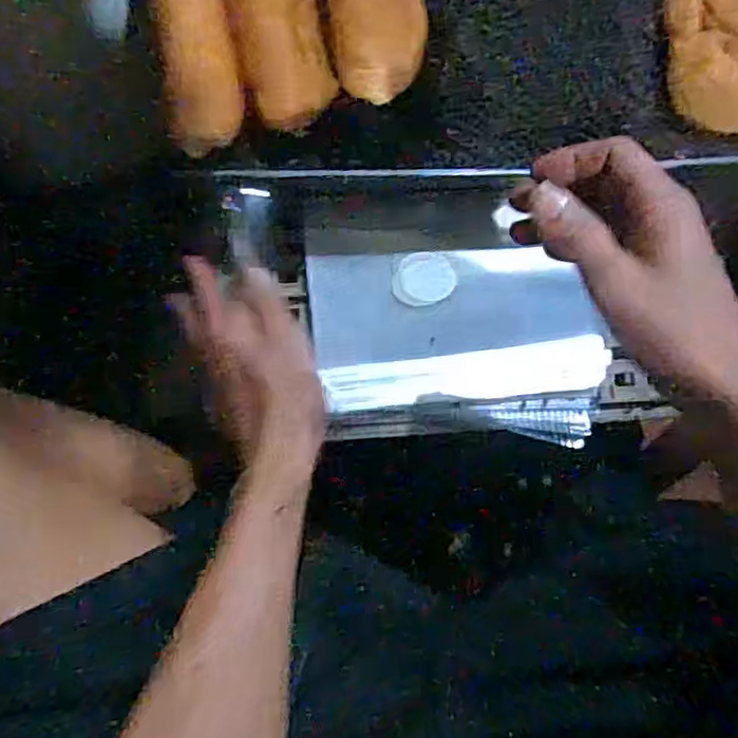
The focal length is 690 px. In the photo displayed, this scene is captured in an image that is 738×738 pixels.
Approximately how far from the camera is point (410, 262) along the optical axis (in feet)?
1.652

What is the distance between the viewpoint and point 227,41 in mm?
437

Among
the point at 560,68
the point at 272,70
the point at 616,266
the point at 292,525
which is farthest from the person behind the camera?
the point at 560,68

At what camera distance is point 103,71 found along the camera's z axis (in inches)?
17.77

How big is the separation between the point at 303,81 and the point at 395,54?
0.214 feet

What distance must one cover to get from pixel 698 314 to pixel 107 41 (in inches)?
15.82

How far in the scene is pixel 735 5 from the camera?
46.6 cm

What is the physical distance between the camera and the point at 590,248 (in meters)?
0.308

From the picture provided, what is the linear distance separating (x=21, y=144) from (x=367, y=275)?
9.37 inches

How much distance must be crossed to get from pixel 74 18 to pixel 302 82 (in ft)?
0.479

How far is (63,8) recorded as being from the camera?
1.384 ft

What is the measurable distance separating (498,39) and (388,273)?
7.62 inches

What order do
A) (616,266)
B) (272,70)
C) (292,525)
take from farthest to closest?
1. (272,70)
2. (292,525)
3. (616,266)

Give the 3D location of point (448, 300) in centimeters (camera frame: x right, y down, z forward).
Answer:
(5.8, -5.1, 50.1)

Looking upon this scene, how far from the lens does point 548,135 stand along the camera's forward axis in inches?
19.78

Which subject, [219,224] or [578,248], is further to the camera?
[219,224]

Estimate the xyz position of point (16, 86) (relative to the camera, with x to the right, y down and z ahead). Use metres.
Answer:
(-0.214, -0.172, 0.418)

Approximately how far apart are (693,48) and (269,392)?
15.42 inches

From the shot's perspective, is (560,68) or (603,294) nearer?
(603,294)

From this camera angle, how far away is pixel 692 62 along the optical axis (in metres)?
0.483

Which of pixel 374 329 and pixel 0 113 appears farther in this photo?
pixel 374 329

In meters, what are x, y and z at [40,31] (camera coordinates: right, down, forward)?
(-0.200, -0.207, 0.417)

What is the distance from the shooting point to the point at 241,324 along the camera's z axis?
1.359ft
